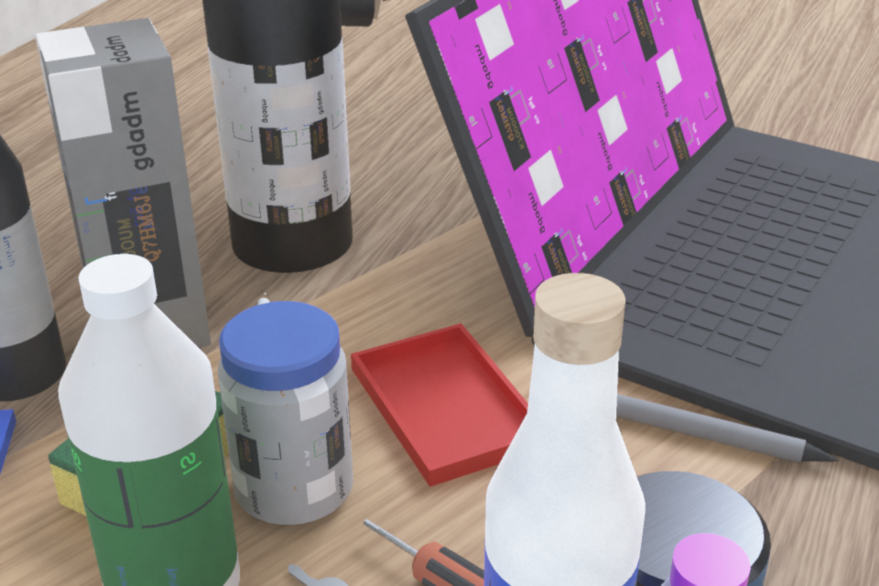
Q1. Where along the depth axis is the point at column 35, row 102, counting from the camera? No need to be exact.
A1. Approx. 1.07 m

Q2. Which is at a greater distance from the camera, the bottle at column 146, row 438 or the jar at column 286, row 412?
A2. The jar

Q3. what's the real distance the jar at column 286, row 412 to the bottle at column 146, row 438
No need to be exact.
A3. Approx. 0.09 m

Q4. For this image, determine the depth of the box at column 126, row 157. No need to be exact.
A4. Approx. 0.68 m

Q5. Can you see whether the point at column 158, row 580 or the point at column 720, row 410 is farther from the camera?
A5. The point at column 720, row 410

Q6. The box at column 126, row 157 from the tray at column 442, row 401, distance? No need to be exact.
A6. Approx. 0.23 m

